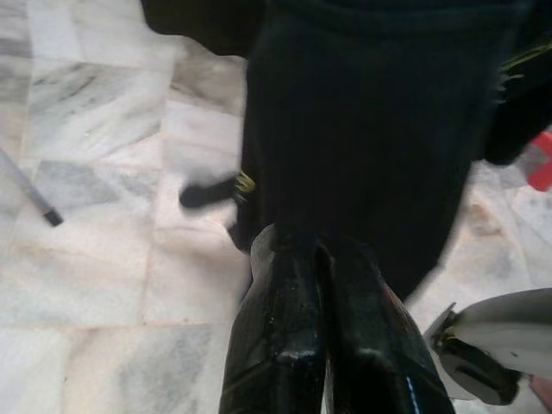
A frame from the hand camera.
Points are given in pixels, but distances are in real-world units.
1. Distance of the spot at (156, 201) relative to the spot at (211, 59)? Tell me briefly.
Straight line: 19.0 in.
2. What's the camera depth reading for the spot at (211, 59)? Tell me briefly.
Somewhere near 40.4 in.
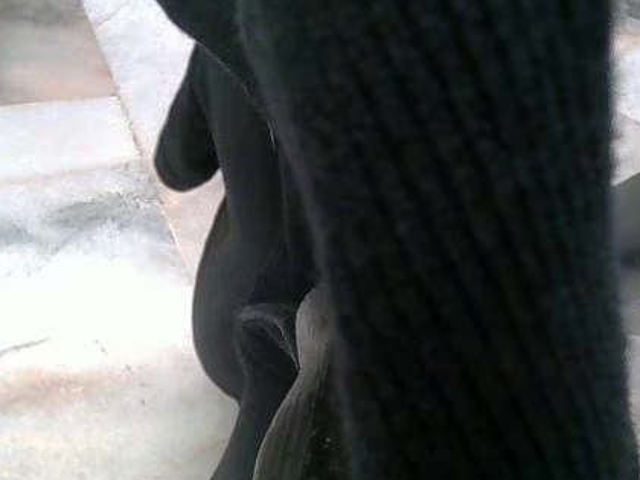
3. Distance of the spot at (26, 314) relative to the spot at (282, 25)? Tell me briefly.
Straight line: 30.2 in.
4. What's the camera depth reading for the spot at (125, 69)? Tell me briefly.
Somewhere near 36.2 in.
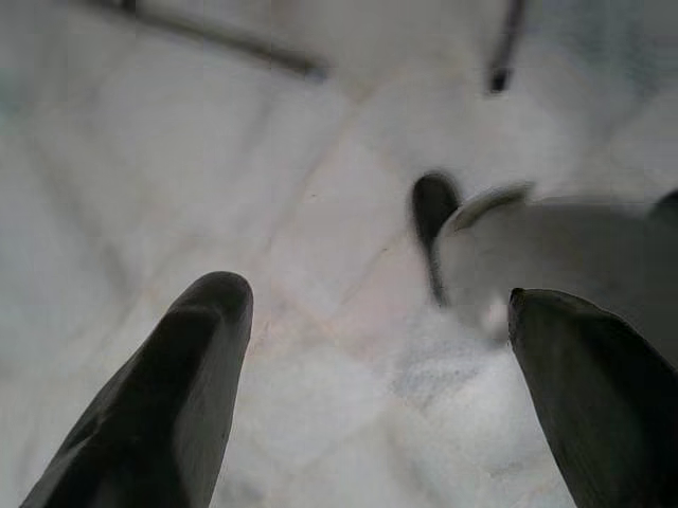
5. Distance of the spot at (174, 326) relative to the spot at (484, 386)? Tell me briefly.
Straight line: 25.5 in.
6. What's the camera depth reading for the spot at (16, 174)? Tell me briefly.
Somewhere near 30.9 in.
